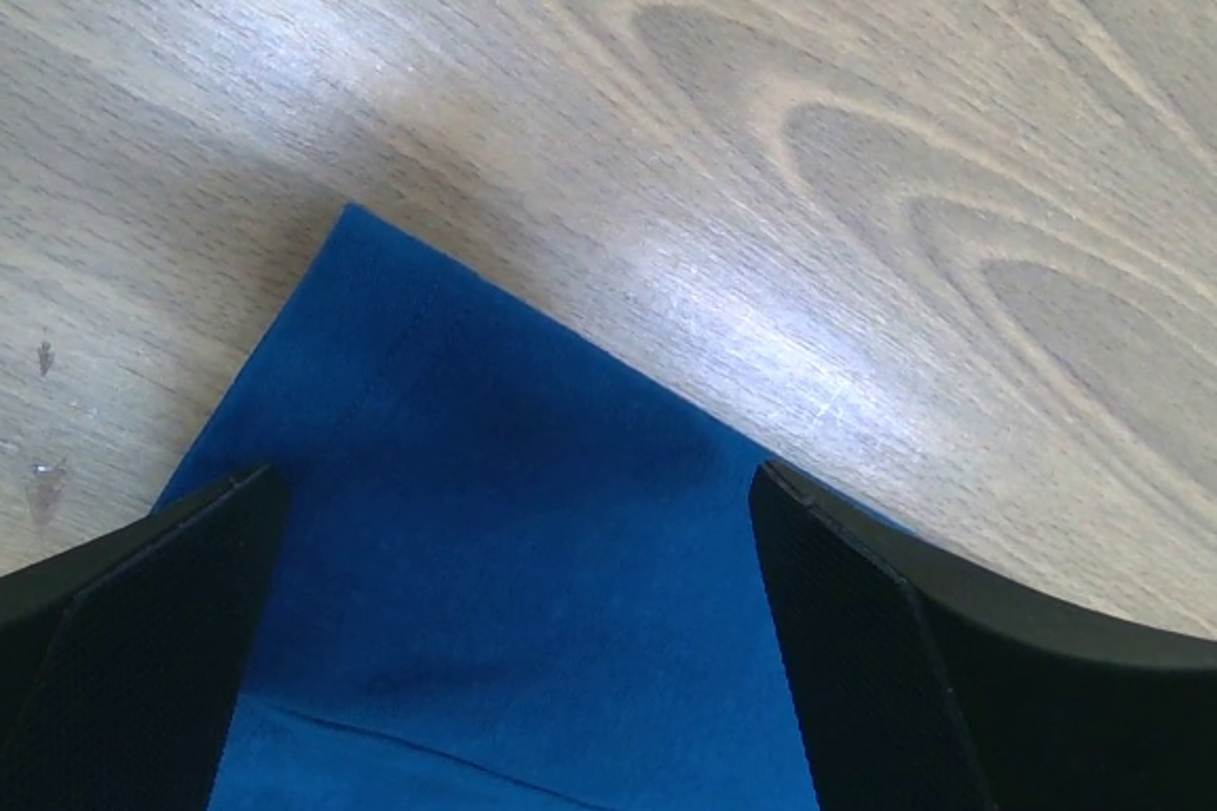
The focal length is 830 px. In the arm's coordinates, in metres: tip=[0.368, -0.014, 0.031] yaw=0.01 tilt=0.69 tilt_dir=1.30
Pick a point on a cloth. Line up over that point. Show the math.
Cloth: pixel (514, 664)
Where the gripper would land: (501, 464)
Offset right in the image: about 0.003 m
Offset up in the image: about -0.044 m
Image right, in the arm's axes = (cos(yaw), sin(yaw)) = (cos(0.01), sin(0.01)) = (1.000, 0.010)
Image up, in the arm's axes = (-sin(yaw), cos(yaw)) = (-0.010, 1.000)
Move = offset right * image right + offset up * image up = 0.003 * (1.000, 0.010) + (-0.044) * (-0.010, 1.000) = (0.003, -0.044) m
New position = tip + move = (0.368, -0.014) + (0.003, -0.044) = (0.371, -0.058) m
Distance to move = sqrt(0.003^2 + (-0.044)^2) = 0.044 m
Lined up already (within 0.02 m)? 0.044 >= 0.02, so no
